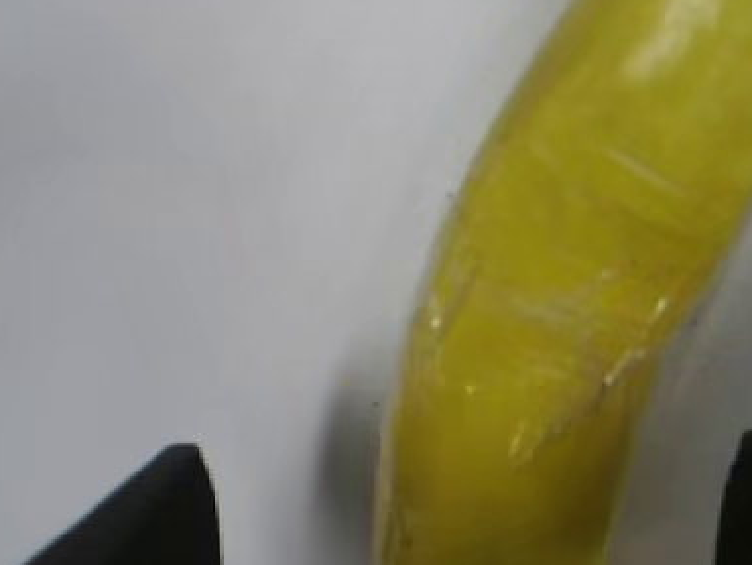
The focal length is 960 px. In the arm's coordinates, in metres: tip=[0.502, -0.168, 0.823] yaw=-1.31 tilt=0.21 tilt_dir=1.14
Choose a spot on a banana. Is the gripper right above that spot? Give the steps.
Banana: pixel (556, 394)
Spot straight below the gripper: (491, 454)
Offset right in the image ~ 0.010 m
Offset up in the image ~ 0.009 m
Image right, in the arm's axes = (cos(yaw), sin(yaw)) = (cos(-1.31), sin(-1.31)) = (0.258, -0.966)
Image up, in the arm's axes = (-sin(yaw), cos(yaw)) = (0.966, 0.258)
Move = offset right * image right + offset up * image up = 0.010 * (0.258, -0.966) + 0.009 * (0.966, 0.258) = (0.011, -0.007) m
Target = tip + move = (0.502, -0.168) + (0.011, -0.007) = (0.513, -0.175) m
Distance to move = sqrt(0.011**2 + (-0.007)**2) = 0.013 m
Lined up (within 0.02 m)? 0.013 < 0.02, so yes
